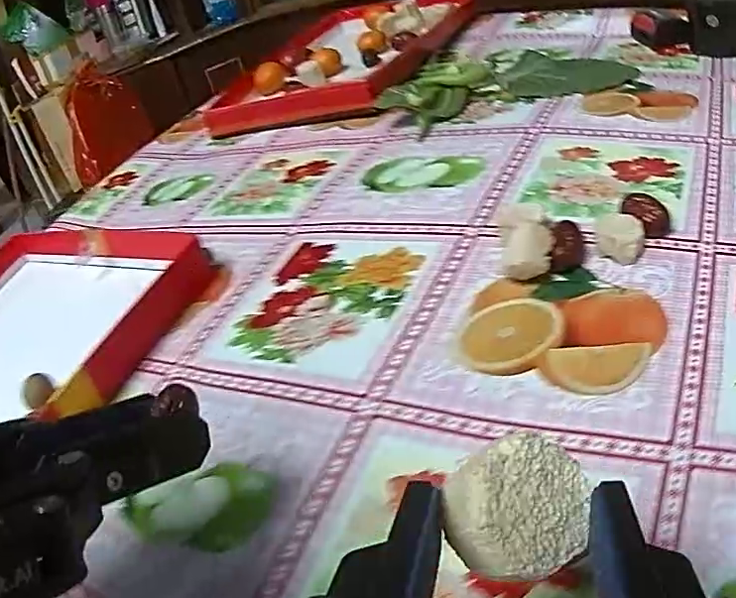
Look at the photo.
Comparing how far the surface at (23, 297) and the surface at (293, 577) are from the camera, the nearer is the surface at (293, 577).
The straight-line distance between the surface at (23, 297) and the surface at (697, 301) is 411 mm.
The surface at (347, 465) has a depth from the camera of 194 mm.
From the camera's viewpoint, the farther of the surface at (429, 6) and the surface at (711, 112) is the surface at (429, 6).
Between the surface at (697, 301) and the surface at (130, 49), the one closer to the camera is the surface at (697, 301).
